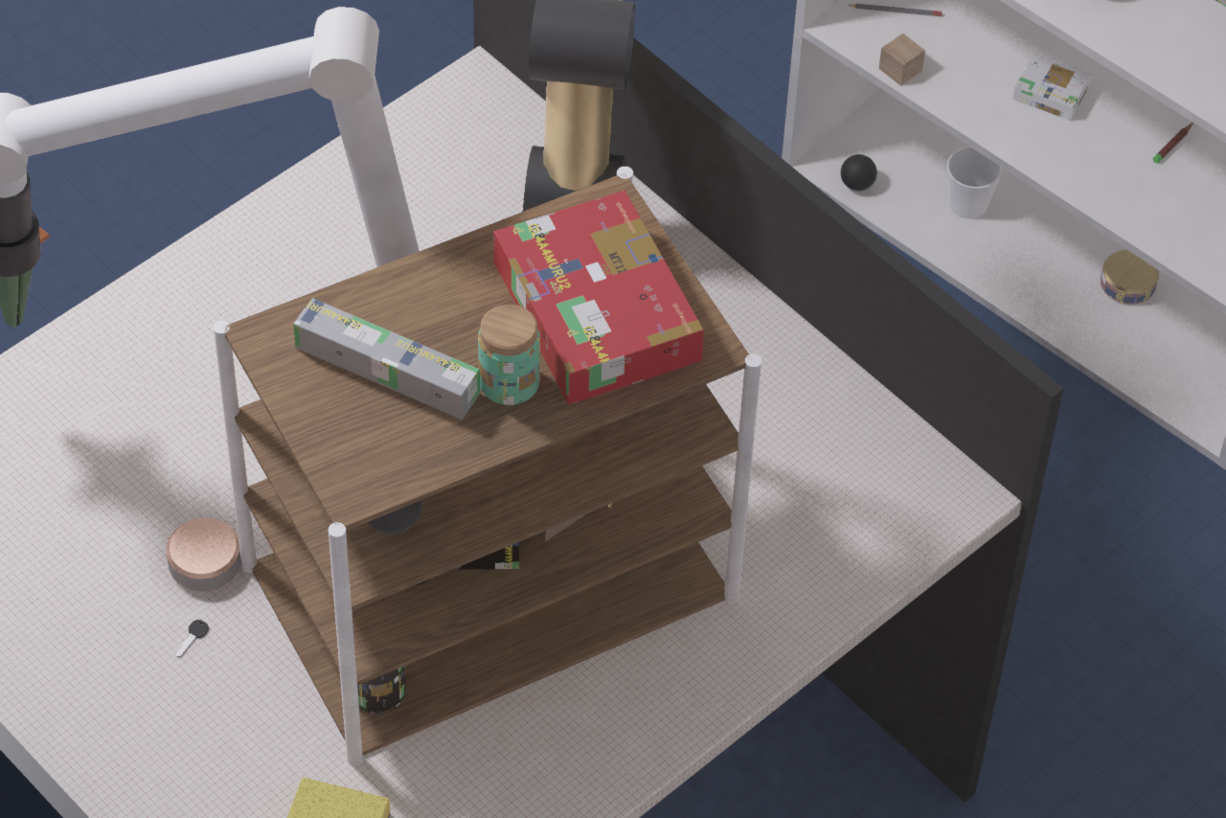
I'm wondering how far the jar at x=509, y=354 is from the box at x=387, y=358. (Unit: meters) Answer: 0.14 m
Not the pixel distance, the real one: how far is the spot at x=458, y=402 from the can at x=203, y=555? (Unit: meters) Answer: 0.55 m
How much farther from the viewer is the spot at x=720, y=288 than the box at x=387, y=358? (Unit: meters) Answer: 0.70 m
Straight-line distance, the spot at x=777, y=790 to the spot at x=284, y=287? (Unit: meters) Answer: 1.00 m
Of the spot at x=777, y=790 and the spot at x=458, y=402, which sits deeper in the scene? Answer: The spot at x=777, y=790
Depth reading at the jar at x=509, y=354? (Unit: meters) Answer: 3.38 m
